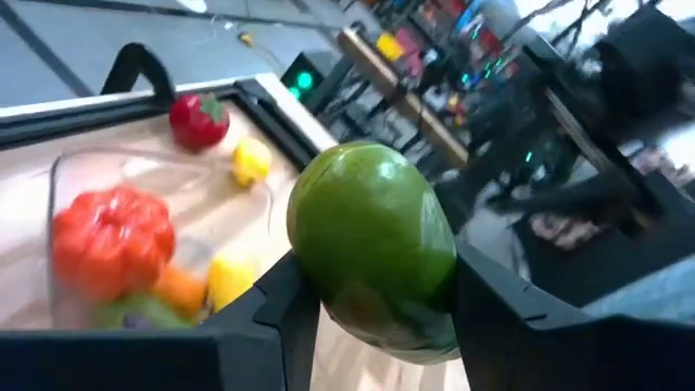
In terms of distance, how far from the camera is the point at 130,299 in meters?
0.27

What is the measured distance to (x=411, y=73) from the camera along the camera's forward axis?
172.9 centimetres

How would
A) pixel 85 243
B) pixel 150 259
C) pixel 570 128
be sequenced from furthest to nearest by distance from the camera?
pixel 570 128
pixel 150 259
pixel 85 243

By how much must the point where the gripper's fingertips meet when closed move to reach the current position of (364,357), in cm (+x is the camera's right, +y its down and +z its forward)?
(0.8, 18.0, 32.9)

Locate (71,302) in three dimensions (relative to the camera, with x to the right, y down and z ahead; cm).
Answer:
(-21.4, 8.0, 26.7)

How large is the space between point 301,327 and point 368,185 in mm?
37

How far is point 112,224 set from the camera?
0.23 metres

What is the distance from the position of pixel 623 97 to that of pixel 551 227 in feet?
12.78

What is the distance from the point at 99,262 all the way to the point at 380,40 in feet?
5.49

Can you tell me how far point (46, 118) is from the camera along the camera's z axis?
1.080 feet

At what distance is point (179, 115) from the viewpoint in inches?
16.21

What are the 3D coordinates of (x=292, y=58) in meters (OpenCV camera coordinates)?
(-0.510, -1.256, 3.135)

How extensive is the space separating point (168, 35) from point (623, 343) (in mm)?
2530

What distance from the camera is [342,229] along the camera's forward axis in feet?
0.27

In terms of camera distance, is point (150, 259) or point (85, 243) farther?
point (150, 259)

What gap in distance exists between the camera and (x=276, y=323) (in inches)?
2.48

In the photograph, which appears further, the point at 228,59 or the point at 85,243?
the point at 228,59

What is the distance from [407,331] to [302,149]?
537 millimetres

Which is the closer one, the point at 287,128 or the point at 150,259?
the point at 150,259

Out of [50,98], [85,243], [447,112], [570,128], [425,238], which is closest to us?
[425,238]

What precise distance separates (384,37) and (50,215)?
1668 millimetres

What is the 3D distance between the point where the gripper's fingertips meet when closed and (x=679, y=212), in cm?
22.4

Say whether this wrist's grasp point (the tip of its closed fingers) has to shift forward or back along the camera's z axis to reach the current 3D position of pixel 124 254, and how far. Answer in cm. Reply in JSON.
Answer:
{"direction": "forward", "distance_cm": 12.1}

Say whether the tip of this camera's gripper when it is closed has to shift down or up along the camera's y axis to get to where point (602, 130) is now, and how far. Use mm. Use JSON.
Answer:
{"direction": "up", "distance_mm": 70}

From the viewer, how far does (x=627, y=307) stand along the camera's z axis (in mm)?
2562

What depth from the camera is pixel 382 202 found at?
0.08 m

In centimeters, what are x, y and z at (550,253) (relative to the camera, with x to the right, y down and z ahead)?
(210.8, 57.8, 367.8)
